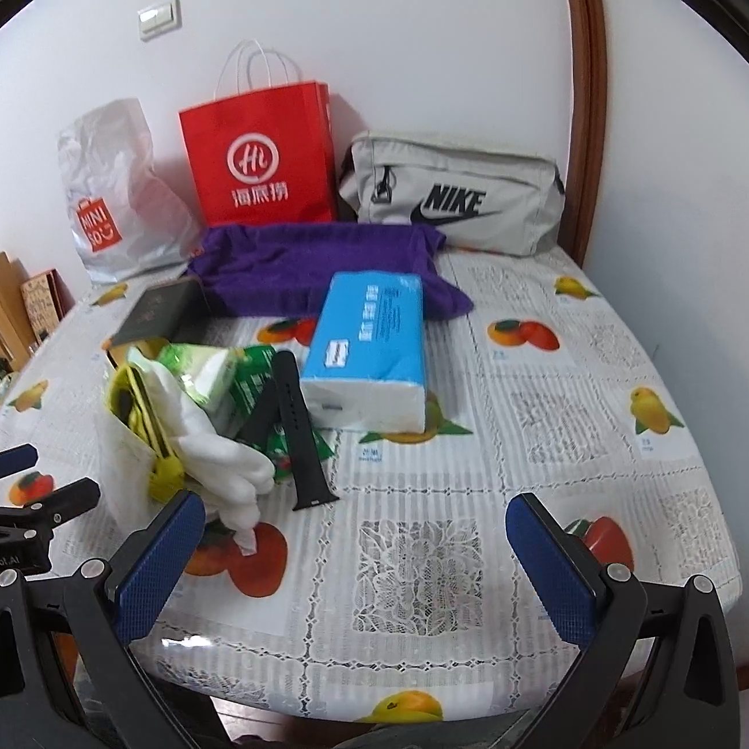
(1) In terms of actual physical length, which is longer, the blue tissue pack or the grey Nike bag @ (494,199)?
Solution: grey Nike bag
(2) To end up at the blue tissue pack, does the purple towel @ (257,271) have to move farther from the camera or closer to it?
Solution: closer
(3) Horizontally in the photo, is the path from the blue tissue pack to the grey Nike bag @ (494,199) to the right or to the left?
Solution: right
(4) When the grey Nike bag @ (494,199) is moved to the blue tissue pack, is the motion up or down in the image?
Solution: down
(5) For a robot that picked up the grey Nike bag @ (494,199), which way would it carry it to reach the purple towel @ (257,271), left or right in the frame?
Solution: left
